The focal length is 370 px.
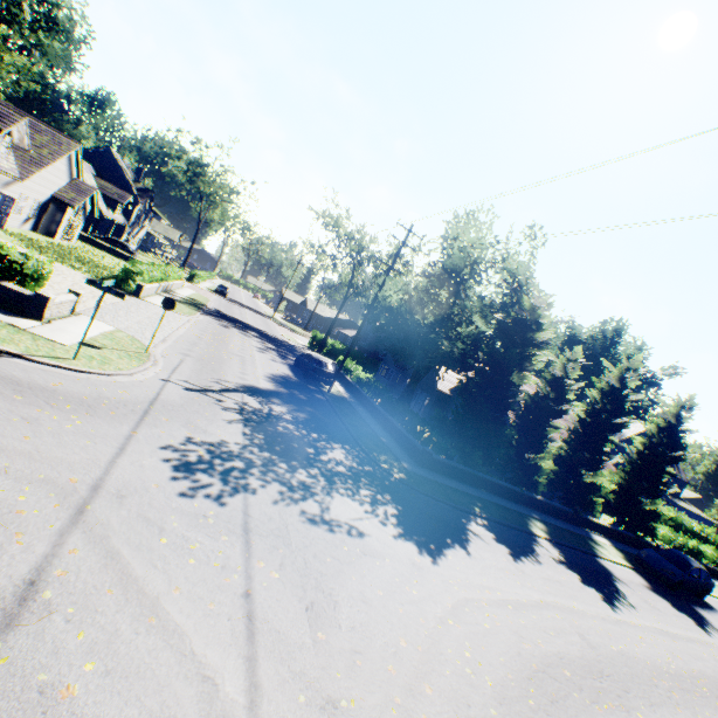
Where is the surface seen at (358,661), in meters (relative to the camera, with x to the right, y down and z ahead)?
(-0.01, 4.51, 5.55)

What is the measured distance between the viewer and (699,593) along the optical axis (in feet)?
64.7

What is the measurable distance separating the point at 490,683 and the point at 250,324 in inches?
1522

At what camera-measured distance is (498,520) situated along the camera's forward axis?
50.7 ft

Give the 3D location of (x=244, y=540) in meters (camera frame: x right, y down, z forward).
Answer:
(-2.11, 3.38, 6.93)

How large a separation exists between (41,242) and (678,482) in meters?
83.1

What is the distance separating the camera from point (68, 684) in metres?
3.67

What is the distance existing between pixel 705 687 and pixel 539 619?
5712 mm

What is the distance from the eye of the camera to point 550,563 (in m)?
13.9

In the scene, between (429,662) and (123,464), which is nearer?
(429,662)

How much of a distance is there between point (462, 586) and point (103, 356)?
12.4 meters

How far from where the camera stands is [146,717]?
372cm

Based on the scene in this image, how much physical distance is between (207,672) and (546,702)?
613 cm

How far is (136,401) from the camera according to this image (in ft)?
33.4

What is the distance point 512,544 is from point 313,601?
34.0ft

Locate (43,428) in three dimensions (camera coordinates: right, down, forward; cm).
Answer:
(-605, 134, 725)

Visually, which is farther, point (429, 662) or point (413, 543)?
point (413, 543)

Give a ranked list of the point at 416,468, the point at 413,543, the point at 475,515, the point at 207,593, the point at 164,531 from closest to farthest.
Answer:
the point at 207,593 → the point at 164,531 → the point at 413,543 → the point at 475,515 → the point at 416,468

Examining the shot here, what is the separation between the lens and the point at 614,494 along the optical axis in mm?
26142

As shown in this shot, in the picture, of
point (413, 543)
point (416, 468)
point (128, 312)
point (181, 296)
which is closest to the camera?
point (413, 543)

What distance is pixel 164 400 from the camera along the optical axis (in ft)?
36.6

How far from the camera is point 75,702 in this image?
357 cm

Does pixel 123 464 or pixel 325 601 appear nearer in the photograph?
pixel 325 601
